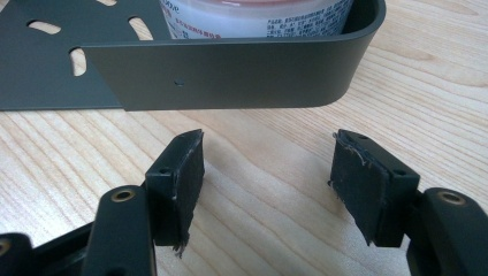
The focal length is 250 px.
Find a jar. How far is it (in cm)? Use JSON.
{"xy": [198, 18], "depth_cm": 9.3}
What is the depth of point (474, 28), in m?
0.15
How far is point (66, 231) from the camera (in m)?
0.10
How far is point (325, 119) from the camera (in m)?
0.12
